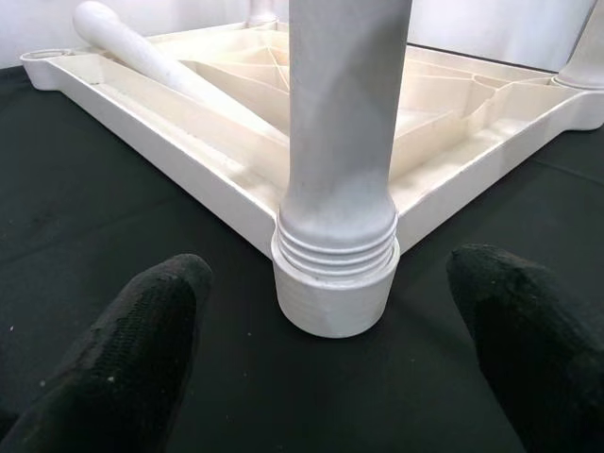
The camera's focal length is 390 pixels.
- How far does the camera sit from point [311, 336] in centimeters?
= 16.5
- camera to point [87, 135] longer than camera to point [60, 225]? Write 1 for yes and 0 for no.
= 1
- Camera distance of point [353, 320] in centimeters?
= 15.3
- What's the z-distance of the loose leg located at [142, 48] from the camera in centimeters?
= 34.3
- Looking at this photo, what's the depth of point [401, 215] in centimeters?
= 17.2
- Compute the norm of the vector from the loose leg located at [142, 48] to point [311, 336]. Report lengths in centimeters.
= 31.3
